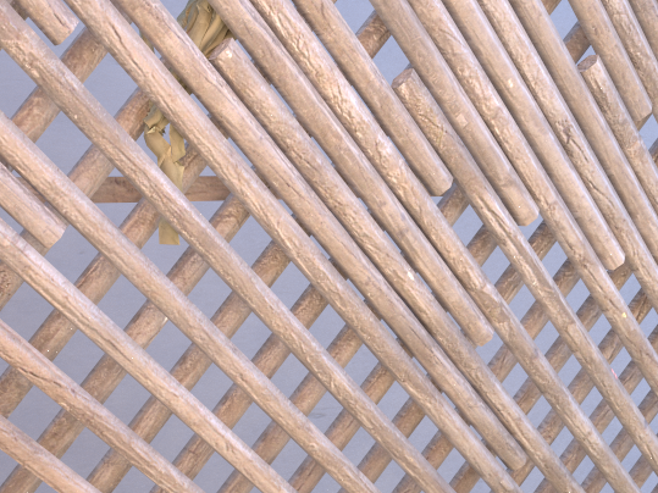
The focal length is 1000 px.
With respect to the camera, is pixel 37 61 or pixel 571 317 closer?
pixel 37 61

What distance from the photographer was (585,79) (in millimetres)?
1504

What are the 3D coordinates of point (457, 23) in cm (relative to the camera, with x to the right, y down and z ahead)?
(16, -26, 139)

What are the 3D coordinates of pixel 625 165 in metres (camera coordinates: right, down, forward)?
(0.42, -0.10, 1.54)

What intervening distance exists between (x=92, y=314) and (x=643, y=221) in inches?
33.7

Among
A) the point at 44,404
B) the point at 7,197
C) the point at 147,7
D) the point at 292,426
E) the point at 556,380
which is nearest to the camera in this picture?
the point at 7,197

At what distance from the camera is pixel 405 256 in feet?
4.52

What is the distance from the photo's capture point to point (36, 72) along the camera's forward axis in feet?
3.61

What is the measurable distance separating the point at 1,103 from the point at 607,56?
1.48 m

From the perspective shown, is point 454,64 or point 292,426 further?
point 454,64

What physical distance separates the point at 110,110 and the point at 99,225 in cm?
152

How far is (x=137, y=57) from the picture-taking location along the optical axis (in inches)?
45.4

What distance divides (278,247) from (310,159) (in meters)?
0.12

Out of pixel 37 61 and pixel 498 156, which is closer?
pixel 37 61

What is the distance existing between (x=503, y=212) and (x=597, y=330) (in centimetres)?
198

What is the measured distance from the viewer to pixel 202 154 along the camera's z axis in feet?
3.97

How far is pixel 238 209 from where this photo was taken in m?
1.29

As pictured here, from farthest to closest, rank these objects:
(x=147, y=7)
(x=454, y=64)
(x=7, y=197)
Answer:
(x=454, y=64)
(x=147, y=7)
(x=7, y=197)

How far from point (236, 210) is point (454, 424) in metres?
0.42

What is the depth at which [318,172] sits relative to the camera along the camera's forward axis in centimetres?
127

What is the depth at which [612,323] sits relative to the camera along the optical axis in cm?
158

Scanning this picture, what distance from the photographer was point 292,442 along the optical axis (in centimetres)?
285

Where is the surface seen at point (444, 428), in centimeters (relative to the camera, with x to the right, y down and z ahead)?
(16, 25, 141)
